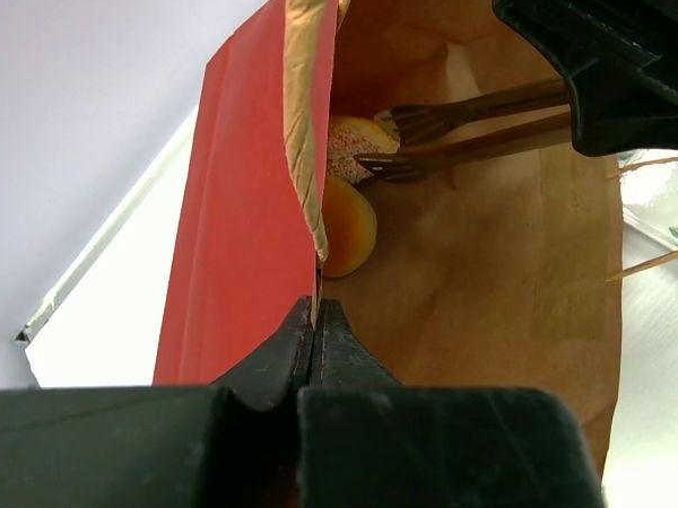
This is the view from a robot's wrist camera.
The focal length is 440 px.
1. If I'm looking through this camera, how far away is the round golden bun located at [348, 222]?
35.2 cm
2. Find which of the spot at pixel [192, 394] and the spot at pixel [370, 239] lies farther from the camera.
the spot at pixel [370, 239]
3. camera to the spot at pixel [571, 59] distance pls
14.3 cm
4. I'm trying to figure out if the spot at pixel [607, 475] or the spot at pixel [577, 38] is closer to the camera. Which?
the spot at pixel [577, 38]
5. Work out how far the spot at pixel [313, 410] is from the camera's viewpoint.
3.4 cm
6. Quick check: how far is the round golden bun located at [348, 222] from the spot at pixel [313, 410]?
32.0 cm
